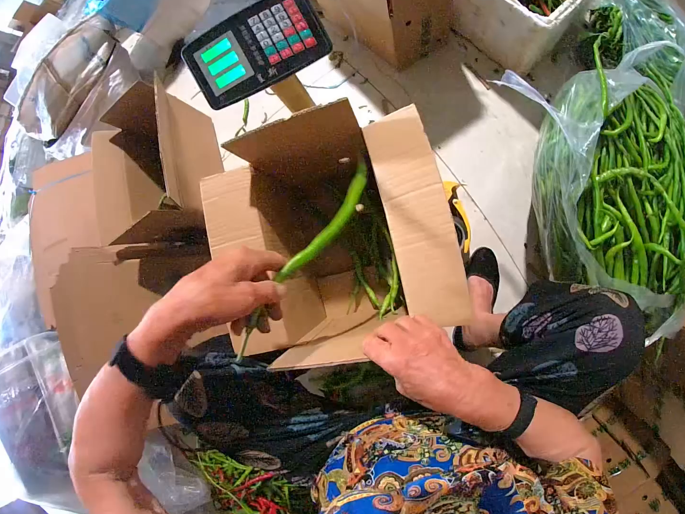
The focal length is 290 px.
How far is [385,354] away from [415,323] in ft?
0.178

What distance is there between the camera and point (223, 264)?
24.0 centimetres

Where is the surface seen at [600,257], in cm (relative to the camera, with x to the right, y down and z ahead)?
(39.9, -0.2, 32.0)

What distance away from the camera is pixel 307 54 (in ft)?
1.319

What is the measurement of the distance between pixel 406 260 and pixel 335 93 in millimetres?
557

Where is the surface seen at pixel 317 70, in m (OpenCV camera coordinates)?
(-0.066, -0.529, 0.705)

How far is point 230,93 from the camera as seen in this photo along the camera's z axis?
432mm

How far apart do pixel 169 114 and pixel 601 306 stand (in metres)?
0.849

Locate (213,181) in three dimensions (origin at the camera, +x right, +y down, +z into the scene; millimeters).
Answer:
(-202, -119, 418)

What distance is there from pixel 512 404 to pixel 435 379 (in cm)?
9.2

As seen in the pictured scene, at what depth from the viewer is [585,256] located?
32.9 centimetres

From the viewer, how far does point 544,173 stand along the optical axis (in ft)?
1.382

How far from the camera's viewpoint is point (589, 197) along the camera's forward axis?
33.9 centimetres

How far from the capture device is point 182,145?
581 millimetres

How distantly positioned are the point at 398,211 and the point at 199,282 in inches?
9.86

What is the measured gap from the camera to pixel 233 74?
41.0 cm

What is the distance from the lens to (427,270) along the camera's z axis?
1.134 ft

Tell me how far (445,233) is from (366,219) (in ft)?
0.832
